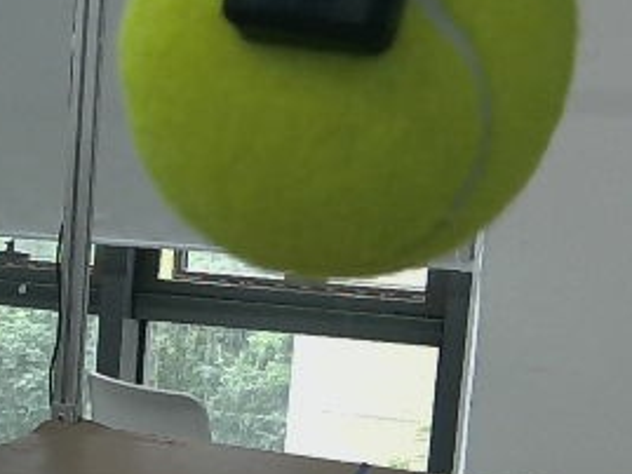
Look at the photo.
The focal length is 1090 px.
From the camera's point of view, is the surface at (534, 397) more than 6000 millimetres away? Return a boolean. false
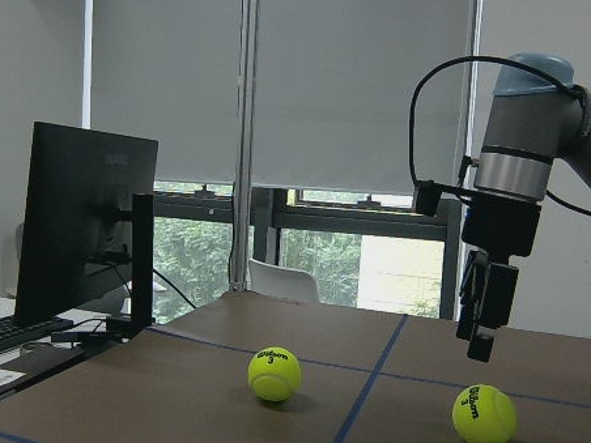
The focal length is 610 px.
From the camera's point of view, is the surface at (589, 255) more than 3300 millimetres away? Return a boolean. false
